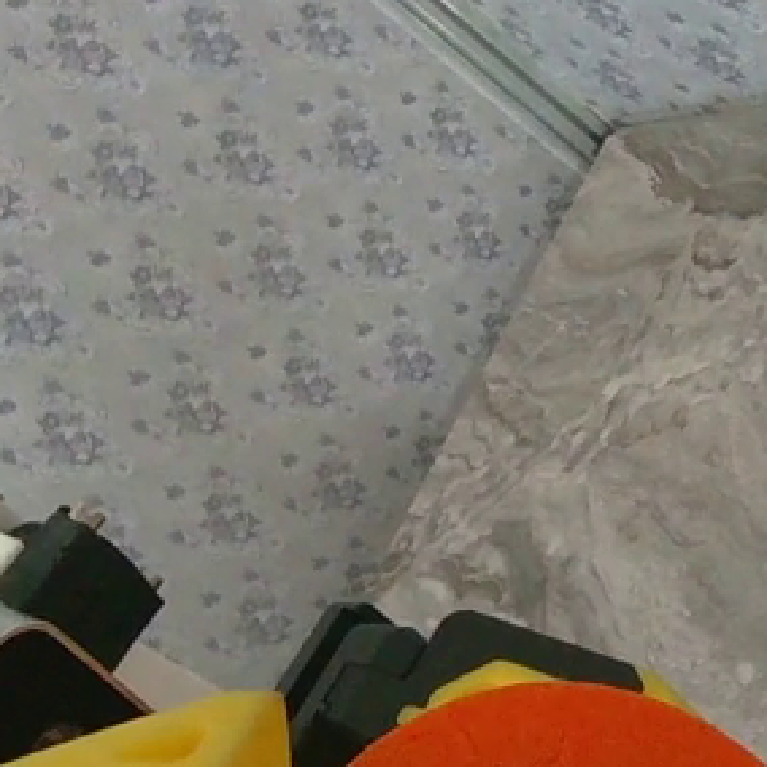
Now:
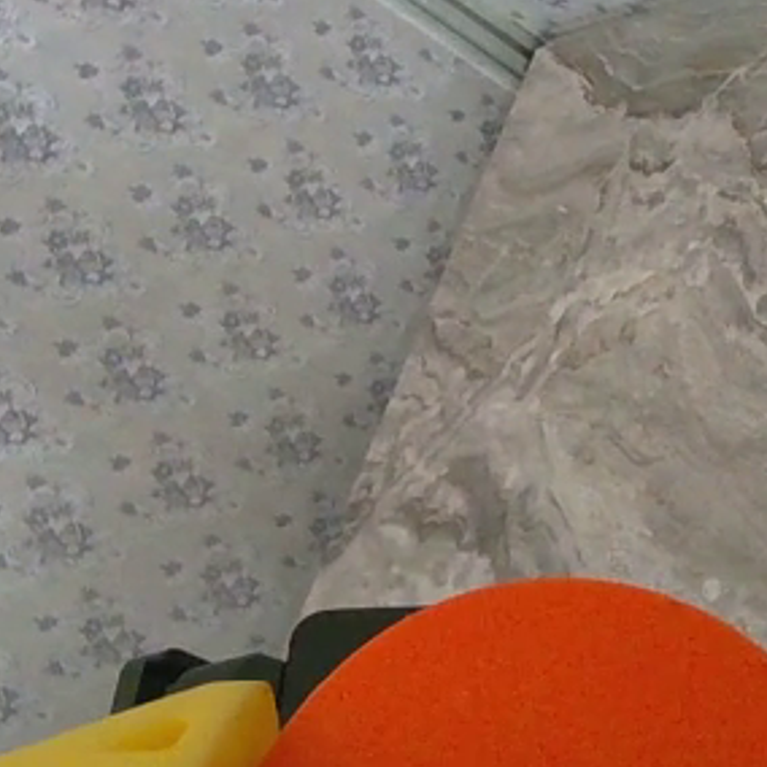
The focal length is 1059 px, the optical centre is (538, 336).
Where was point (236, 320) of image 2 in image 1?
[298, 366]
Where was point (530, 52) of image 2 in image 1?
[600, 139]
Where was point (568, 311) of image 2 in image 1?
[621, 392]
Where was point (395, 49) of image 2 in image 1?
[473, 124]
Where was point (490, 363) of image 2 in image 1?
[540, 432]
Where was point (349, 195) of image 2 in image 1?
[416, 257]
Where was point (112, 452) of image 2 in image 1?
[168, 481]
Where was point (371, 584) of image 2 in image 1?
hidden
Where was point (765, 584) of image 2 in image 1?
out of view
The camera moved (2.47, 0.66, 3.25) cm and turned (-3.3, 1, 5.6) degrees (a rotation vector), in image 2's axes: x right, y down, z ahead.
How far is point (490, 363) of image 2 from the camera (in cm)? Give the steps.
In image 1: (540, 432)
Lens distortion: small
Corrected for the turn = (540, 432) rotated by (3.3, -1, -5.6) degrees = (528, 371)
Shift in x = 528 - 490 = 38 px
Pixels from centre = 528 - 538 = -10 px
Depth = (focal length * move right - pixels from centre * move ahead) / shift = (1059 * 2.47 - (-10) * 3.25) / 38 = (2615.73 - (-32.5)) / 38 = 2648.23 / 38 = 69.7 cm
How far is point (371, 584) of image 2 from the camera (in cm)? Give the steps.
In image 1: hidden, so can't triangulate
Depth by eye ~ 68.6 cm
